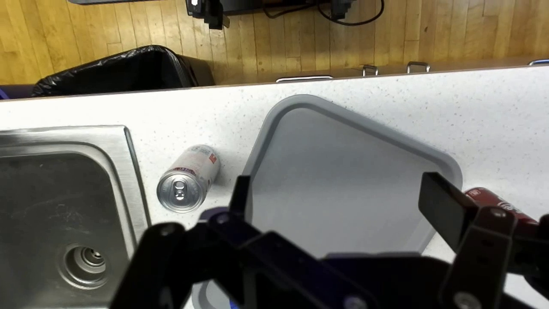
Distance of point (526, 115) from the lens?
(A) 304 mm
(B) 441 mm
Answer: B
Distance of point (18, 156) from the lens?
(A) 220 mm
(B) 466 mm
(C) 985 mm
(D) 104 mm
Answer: B
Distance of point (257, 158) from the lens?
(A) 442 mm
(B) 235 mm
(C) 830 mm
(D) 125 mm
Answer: A
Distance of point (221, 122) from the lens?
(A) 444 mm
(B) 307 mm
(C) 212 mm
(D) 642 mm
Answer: A
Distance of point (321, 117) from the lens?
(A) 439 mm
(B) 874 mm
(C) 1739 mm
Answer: A
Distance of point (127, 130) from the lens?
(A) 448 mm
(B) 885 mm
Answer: A
